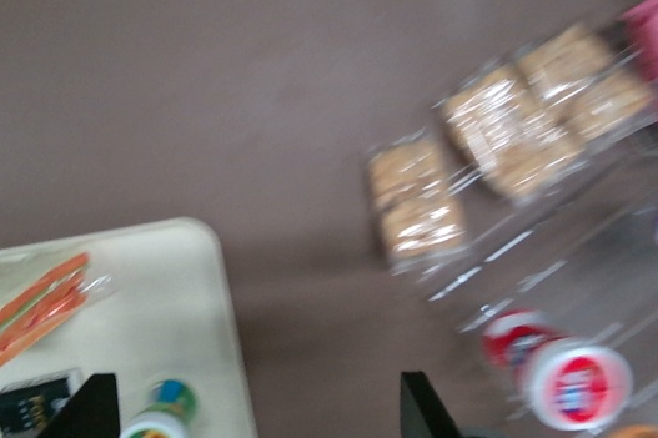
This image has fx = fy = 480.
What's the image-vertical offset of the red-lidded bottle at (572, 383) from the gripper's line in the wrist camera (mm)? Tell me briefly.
70 mm down relative to the gripper axis.
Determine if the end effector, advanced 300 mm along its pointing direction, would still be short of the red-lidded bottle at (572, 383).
No
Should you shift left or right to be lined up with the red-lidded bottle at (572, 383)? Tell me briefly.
Right for the red-lidded bottle at (572, 383).
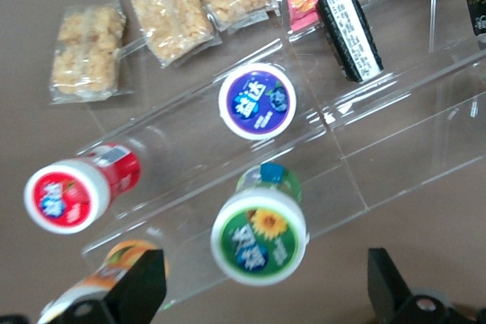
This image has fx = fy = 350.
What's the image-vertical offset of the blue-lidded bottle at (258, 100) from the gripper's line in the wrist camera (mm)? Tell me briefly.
64 mm up relative to the gripper axis.
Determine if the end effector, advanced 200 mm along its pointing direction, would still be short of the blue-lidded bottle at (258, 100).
No
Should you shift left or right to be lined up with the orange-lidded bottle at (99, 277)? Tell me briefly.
Left for the orange-lidded bottle at (99, 277).
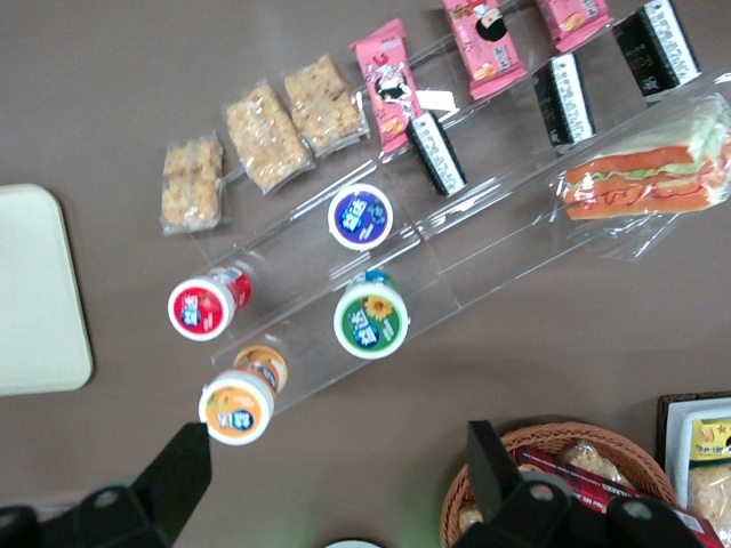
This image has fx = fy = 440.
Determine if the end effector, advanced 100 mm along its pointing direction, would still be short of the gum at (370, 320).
Yes
